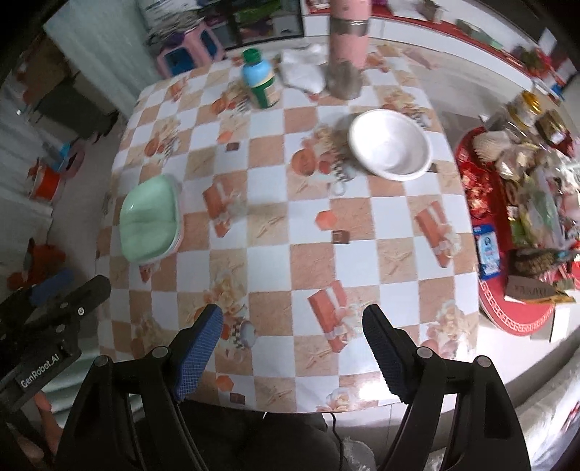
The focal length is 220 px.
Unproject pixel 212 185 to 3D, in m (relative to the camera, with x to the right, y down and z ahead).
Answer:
(-0.132, -0.103, 0.346)

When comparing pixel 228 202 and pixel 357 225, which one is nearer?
pixel 357 225

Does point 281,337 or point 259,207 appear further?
point 259,207

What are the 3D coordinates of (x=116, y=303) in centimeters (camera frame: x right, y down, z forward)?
(-34.5, 10.9, 33.0)

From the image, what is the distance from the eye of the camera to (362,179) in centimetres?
32.0

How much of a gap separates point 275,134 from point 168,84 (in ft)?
1.323

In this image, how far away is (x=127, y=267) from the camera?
1.114 feet

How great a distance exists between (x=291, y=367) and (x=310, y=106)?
440 mm

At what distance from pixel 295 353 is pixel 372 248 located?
0.183 meters

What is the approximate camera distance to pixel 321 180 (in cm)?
32.7

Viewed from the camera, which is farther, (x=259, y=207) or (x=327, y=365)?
(x=259, y=207)

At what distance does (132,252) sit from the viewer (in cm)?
31.9

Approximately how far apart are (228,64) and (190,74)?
11.1cm

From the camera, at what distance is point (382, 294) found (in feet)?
0.952

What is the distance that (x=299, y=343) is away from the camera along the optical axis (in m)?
0.292

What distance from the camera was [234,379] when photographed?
11.42 inches

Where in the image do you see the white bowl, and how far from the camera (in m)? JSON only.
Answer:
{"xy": [390, 145], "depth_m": 0.317}

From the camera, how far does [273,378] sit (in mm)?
286

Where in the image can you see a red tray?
[515,315]

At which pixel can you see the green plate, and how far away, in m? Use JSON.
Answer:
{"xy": [150, 217], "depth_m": 0.332}
